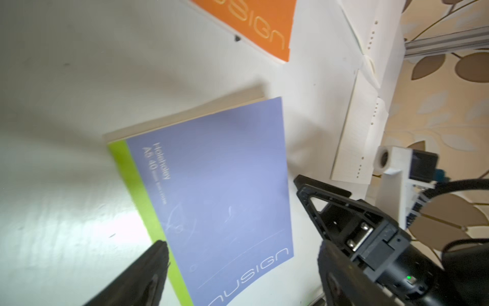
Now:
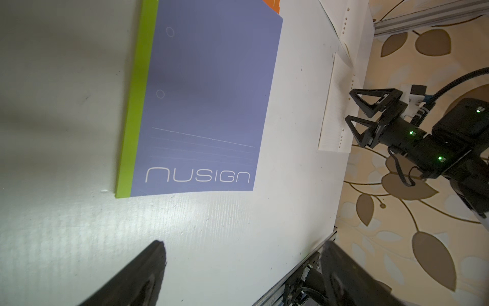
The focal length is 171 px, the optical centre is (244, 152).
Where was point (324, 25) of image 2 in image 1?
[346, 37]
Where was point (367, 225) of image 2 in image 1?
hidden
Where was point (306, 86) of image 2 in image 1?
[319, 105]
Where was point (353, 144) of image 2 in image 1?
[373, 175]
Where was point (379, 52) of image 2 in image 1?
[409, 75]
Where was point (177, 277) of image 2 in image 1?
out of view
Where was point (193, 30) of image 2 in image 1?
[161, 17]
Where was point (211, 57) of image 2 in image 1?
[186, 56]
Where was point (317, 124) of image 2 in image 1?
[331, 150]
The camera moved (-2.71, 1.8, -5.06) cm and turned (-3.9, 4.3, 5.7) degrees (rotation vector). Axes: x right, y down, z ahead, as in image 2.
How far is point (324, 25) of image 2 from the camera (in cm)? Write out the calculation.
Match in image 1: (346, 37)
Lens distortion: small, but non-square pixels can throw off triangulation
Depth ≈ 32.9 cm
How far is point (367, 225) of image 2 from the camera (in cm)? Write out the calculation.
Match in image 1: hidden, so can't triangulate
Depth ≈ 63.9 cm
